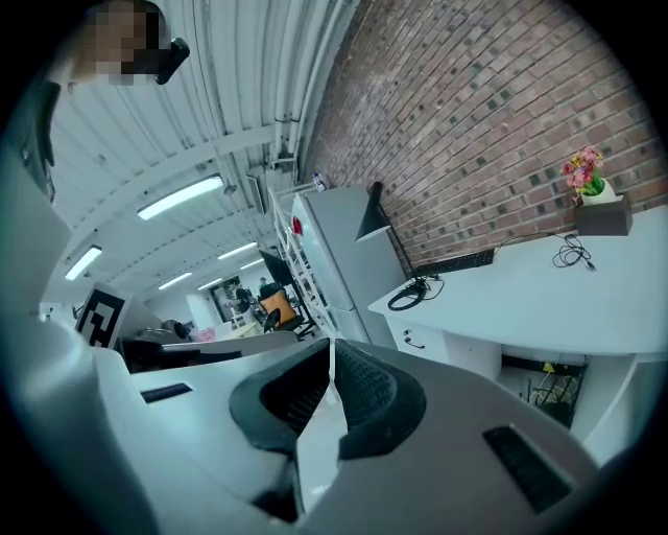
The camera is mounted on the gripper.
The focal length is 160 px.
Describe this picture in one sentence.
A fisheye view past a gripper shows a white desk with a keyboard, coiled cables and a potted bunch of flowers against a brick wall, with a large room lit by ceiling lights beyond.
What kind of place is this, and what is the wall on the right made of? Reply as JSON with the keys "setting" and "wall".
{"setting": "indoor office or workshop", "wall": "brick"}
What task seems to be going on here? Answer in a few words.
Unclear; the gripper isn't visibly handling any object.
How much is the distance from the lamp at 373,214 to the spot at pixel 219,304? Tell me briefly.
I'd say 5.40 m.
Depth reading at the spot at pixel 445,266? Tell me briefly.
It's roughly 0.66 m from the lens.
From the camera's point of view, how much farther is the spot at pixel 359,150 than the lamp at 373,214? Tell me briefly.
About 0.51 m further away.
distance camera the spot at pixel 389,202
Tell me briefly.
Roughly 1.07 m.
